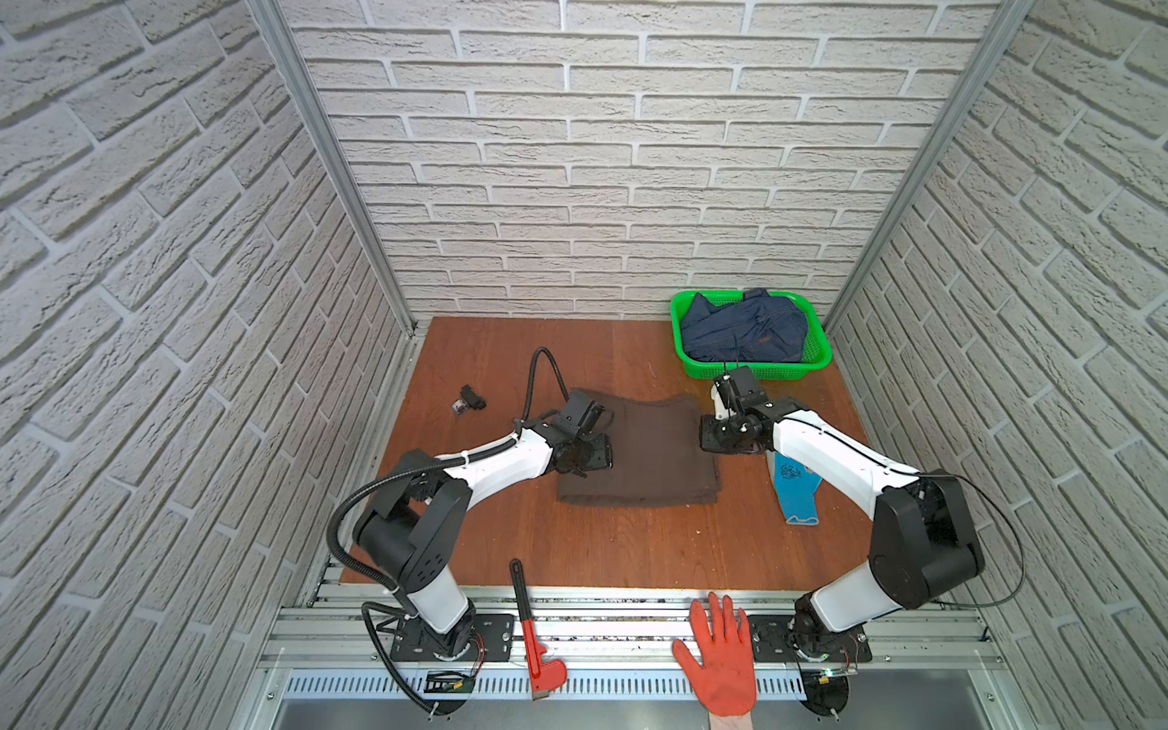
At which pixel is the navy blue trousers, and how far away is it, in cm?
(761, 328), 112.9 cm
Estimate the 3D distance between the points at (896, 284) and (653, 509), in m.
0.760
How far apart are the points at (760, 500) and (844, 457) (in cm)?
41.7
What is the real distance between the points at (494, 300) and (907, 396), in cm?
103.8
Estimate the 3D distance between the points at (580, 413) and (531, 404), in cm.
9.7
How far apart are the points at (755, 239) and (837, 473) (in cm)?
71.6
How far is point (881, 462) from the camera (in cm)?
51.2
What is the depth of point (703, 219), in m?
1.044
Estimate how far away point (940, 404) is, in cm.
87.2
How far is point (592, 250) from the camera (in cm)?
110.8
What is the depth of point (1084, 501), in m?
0.612
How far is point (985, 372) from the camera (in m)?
0.772
